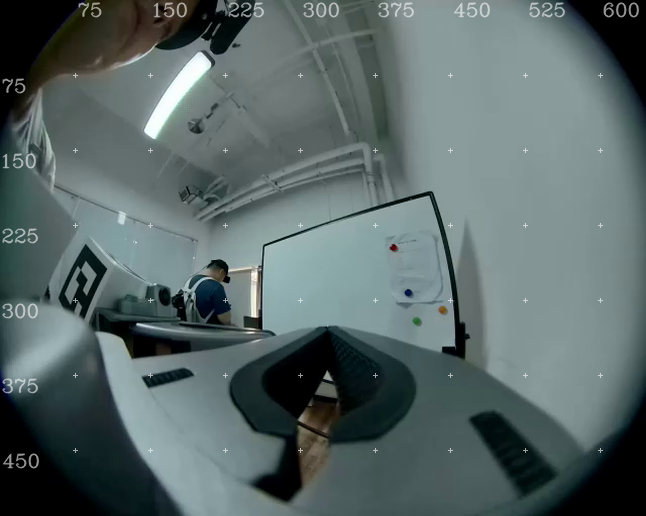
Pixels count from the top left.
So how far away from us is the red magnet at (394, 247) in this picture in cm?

64.0

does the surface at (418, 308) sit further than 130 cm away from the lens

Nope.

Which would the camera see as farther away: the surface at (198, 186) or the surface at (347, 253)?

surface at (198, 186)

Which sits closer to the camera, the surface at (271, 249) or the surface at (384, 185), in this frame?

surface at (271, 249)

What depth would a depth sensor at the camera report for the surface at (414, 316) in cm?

54.3

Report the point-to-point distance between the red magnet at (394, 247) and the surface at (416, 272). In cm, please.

14.5

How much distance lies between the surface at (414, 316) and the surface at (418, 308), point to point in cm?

3.7

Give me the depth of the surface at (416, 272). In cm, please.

57.0

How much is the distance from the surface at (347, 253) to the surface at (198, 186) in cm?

336.7

